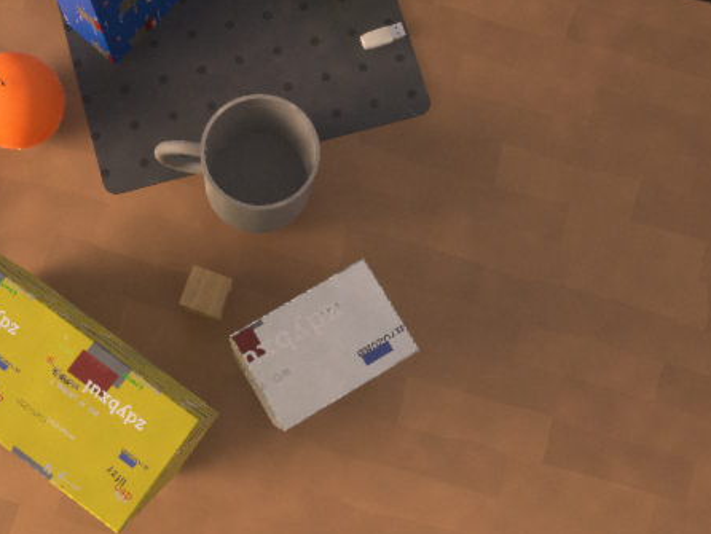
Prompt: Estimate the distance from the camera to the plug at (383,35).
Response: About 71.8 cm.

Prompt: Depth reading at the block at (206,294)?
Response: Somewhere near 64.4 cm.

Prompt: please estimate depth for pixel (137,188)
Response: Approximately 68.0 cm.

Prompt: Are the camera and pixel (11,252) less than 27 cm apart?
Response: no

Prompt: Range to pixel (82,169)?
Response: It's about 67.8 cm away.

